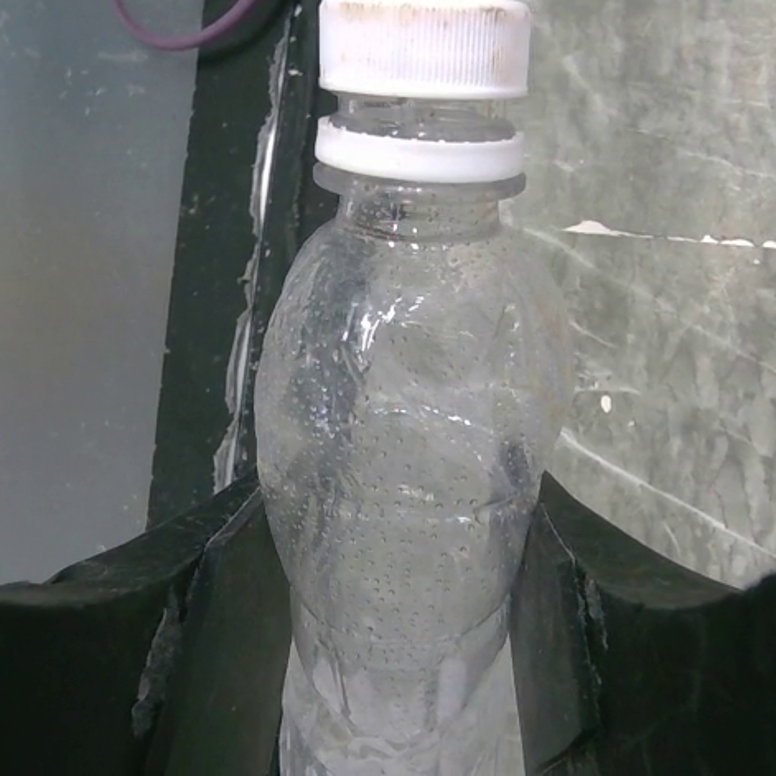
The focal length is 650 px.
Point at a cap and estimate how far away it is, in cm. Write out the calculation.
Pixel: (389, 43)
Endpoints: (320, 41), (528, 49)
Span in the image = √((528 - 320)² + (49 - 41)²) = 208 px
Physical span ≈ 2.8 cm
Distance from the camera = focal length × physical span / span in the image = 650 × 2.8 / 208 = 8.7 cm
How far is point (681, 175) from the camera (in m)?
0.313
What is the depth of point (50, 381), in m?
0.403
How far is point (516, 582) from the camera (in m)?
0.109
